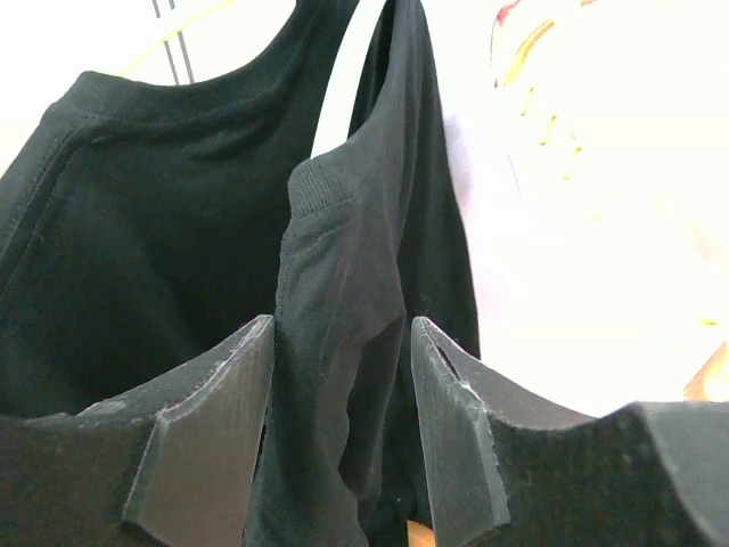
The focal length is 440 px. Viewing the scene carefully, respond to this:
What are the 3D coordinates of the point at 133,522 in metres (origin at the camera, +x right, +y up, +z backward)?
(-0.032, -0.036, -0.063)

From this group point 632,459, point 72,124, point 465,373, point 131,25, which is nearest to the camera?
point 632,459

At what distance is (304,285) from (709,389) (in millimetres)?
340

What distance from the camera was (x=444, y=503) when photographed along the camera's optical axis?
9.4 centimetres

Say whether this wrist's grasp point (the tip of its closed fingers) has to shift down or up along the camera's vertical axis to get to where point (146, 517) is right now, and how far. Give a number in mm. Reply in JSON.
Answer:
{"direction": "down", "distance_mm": 17}

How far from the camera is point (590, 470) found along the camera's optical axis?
1.66 inches

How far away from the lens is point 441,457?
97mm

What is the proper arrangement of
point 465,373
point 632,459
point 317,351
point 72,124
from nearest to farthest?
1. point 632,459
2. point 465,373
3. point 317,351
4. point 72,124

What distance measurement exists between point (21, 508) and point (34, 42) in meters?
0.586

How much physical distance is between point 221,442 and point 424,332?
62 mm

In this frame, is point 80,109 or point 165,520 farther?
point 80,109

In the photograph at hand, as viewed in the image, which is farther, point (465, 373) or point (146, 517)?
point (465, 373)

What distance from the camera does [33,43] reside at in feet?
1.521

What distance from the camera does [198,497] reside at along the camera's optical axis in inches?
3.18

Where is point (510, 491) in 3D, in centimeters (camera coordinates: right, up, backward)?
(2.0, -3.0, -5.9)

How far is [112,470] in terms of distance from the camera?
0.175ft

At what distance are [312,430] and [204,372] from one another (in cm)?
5.4

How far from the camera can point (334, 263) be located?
140 mm

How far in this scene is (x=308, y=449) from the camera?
0.138 meters

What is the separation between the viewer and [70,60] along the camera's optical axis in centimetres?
49.9

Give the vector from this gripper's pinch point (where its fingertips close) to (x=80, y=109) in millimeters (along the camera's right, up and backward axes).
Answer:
(-112, 87, -35)

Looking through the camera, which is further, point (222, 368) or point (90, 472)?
point (222, 368)

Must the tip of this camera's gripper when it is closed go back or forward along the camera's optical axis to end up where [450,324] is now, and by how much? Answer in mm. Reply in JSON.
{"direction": "forward", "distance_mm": 138}

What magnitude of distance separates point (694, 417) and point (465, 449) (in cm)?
4.8

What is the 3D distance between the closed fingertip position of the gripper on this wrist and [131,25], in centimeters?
57.2

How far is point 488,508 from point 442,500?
0.112ft

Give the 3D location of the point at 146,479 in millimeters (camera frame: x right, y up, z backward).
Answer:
(-30, -29, -61)
